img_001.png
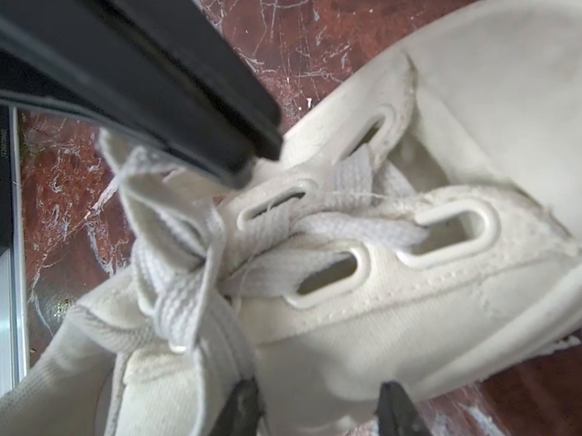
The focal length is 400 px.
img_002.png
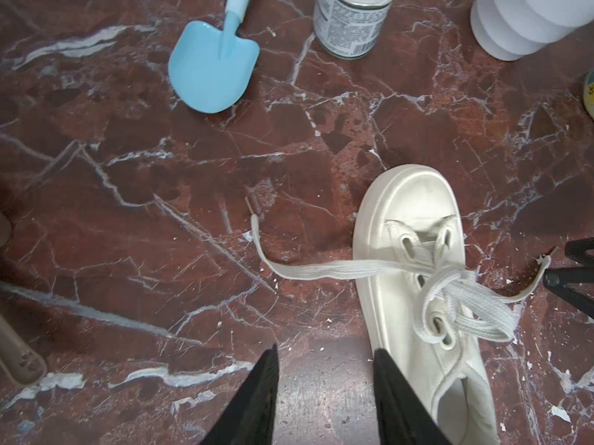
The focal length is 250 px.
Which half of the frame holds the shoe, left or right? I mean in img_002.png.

right

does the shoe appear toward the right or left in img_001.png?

right

